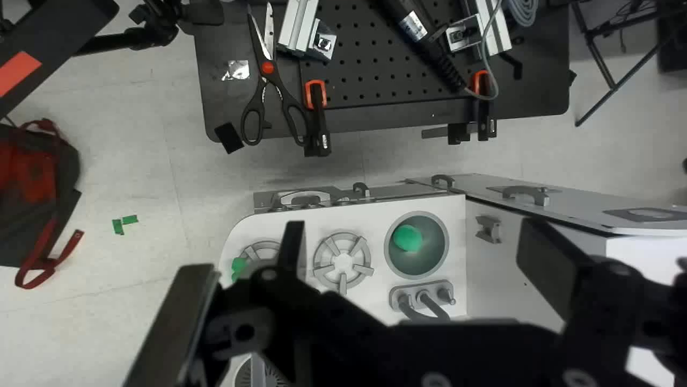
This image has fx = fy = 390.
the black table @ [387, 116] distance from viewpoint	32.2 inches
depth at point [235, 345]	4.5 inches
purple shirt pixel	purple shirt not found
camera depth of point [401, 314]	38.3 inches
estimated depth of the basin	38.0 inches
